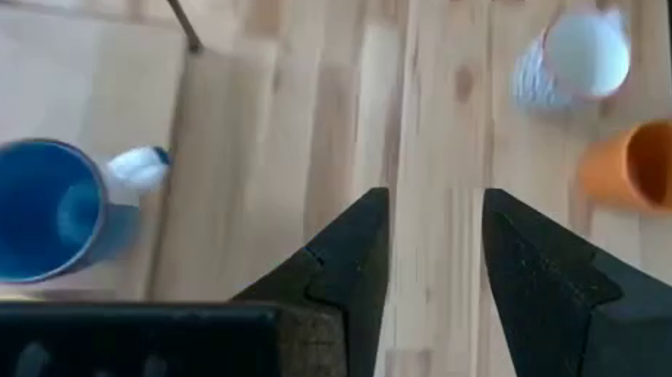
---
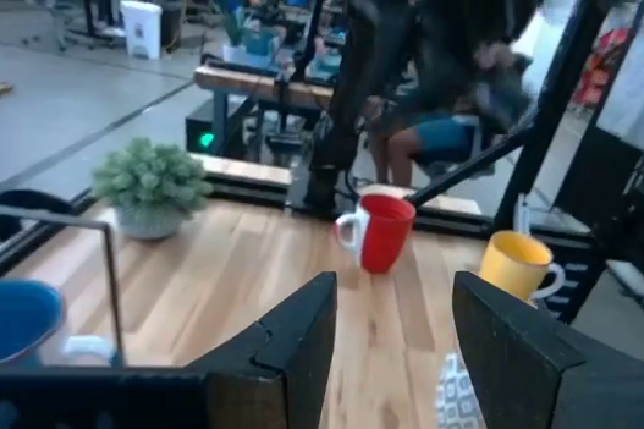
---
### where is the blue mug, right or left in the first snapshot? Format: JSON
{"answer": "left"}

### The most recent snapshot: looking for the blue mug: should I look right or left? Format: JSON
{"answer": "left"}

